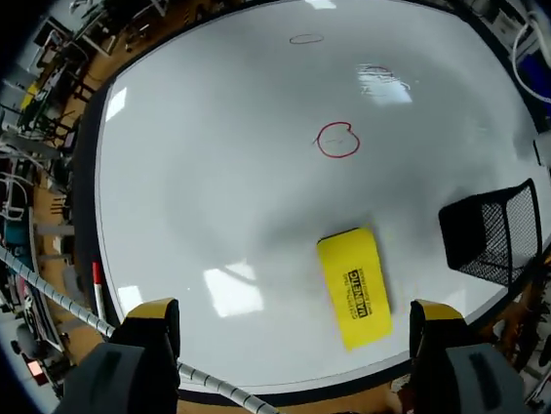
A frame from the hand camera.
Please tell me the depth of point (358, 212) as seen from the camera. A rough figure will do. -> 7 inches.
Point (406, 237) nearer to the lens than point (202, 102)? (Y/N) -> Y.
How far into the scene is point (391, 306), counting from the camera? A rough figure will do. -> 7 inches.
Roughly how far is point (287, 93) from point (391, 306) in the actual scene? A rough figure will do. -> 10 inches.
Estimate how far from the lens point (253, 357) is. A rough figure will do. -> 7 inches.
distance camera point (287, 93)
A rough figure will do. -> 8 inches.
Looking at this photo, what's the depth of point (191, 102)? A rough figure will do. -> 9 inches.
